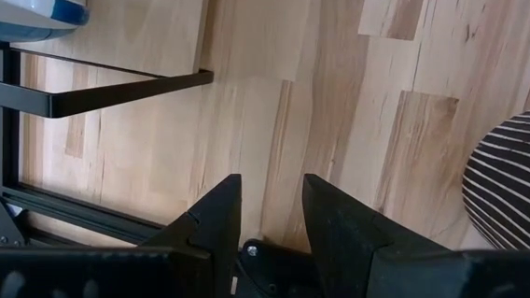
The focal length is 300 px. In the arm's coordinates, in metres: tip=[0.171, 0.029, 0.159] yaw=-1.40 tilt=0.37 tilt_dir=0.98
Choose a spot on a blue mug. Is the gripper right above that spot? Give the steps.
Blue mug: pixel (17, 2)
Going straight down, the gripper lands at: (312, 139)
Offset right in the picture ≈ -0.172 m
Offset up in the picture ≈ 0.096 m
Picture right, in the arm's axes = (cos(yaw), sin(yaw)) = (cos(-1.40), sin(-1.40)) = (0.170, -0.985)
Picture up, in the arm's axes = (-sin(yaw), cos(yaw)) = (0.985, 0.170)
Move = offset right × picture right + offset up × picture up = -0.172 × (0.170, -0.985) + 0.096 × (0.985, 0.170) = (0.065, 0.186) m
Goal = tip + move = (0.171, 0.029) + (0.065, 0.186) = (0.236, 0.215) m
Length of the move = √(0.065² + 0.186²) = 0.197 m
Lined up (within 0.02 m)? 0.197 ≥ 0.02, so no
